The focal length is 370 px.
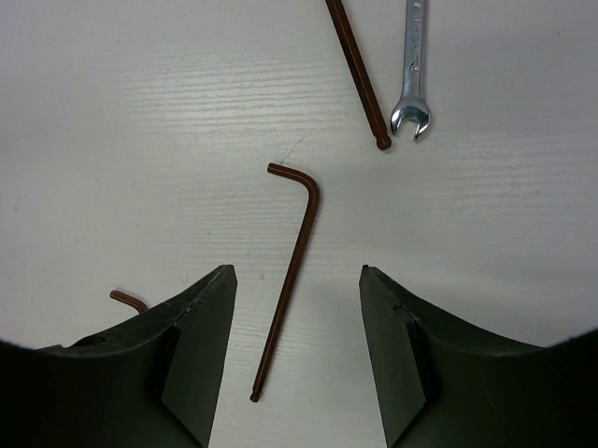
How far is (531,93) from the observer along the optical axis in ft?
0.587

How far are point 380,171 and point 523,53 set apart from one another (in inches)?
3.48

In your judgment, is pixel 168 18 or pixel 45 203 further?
pixel 45 203

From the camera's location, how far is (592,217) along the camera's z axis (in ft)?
0.580

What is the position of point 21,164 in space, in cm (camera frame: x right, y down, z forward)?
(-19.6, -4.1, 26.0)

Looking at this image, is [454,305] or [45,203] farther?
[45,203]

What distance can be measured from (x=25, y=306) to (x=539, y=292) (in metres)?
0.336

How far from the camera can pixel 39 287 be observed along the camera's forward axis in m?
0.265

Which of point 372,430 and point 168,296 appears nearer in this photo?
point 372,430

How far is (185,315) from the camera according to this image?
9.1 cm

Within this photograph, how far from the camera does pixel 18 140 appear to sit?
0.849ft

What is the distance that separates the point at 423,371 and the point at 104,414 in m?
0.056

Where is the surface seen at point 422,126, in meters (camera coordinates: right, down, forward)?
(0.066, -0.050, 0.191)

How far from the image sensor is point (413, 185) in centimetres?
19.6

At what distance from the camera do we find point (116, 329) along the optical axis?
0.084 meters

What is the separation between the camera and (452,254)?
0.194m

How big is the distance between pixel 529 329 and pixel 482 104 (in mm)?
118

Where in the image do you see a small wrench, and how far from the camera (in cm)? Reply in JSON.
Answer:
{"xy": [414, 66], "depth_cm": 19.0}

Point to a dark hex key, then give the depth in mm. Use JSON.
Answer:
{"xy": [298, 244], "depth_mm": 210}
